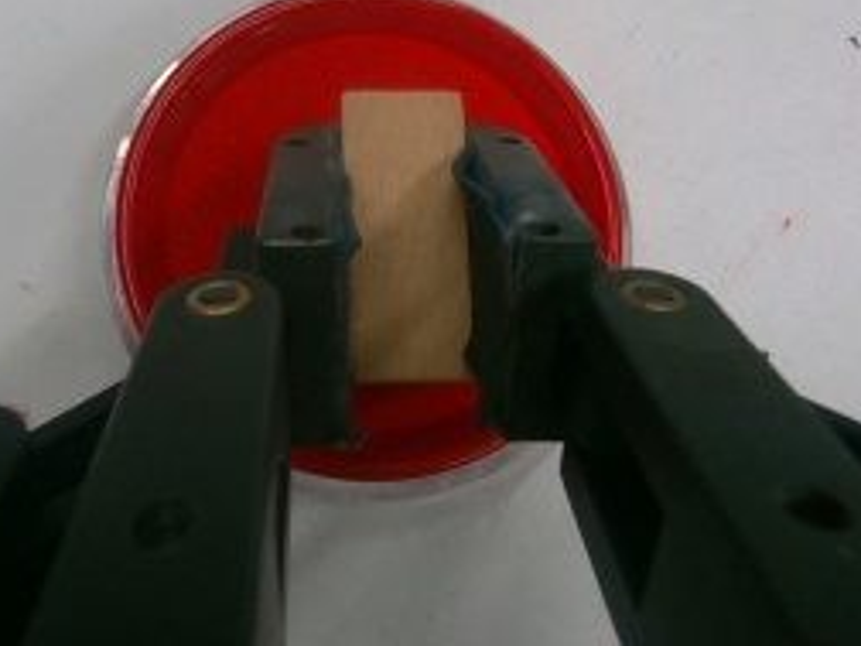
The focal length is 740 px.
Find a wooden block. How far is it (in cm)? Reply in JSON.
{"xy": [401, 124], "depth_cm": 9.8}
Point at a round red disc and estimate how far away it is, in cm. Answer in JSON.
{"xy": [346, 39], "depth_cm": 11.9}
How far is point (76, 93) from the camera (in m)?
0.12
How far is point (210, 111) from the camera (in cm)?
11.3
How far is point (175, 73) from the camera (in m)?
0.11
